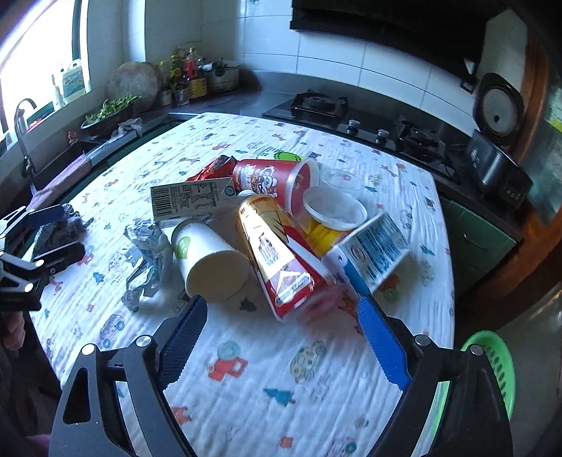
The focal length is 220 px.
Which object, the blue-white carton at <372, 253> or the white paper cup at <210, 260>, has more distance to the camera?
The blue-white carton
Work out how far point <286, 192> is from the camera's viewpoint.
About 26.8 cm
ok so point <219, 384> and point <105, 266>, which one is further away from the camera in this shot
Point <105, 266>
Any idea how far the blue-white carton at <372, 253> is from the red noodle cup at <270, 179>?
About 15.9 cm
From the camera, how far is point <115, 126>?
About 59.7 cm
What's the z-distance of the red noodle cup at <270, 179> from the camera?
About 27.9 cm
Estimate depth: point <209, 175>.
About 30.7 cm
